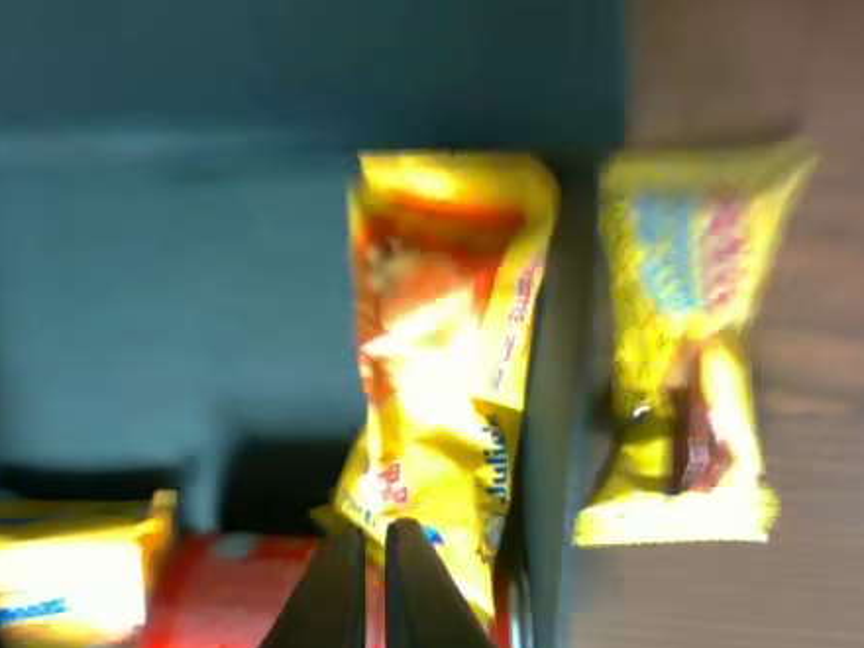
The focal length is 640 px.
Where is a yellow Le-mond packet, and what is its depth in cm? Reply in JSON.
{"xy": [694, 203], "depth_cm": 15.8}
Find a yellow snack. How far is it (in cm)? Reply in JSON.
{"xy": [61, 556], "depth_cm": 20.0}
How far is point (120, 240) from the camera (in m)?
0.195
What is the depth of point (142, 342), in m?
0.204
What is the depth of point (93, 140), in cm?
10.5
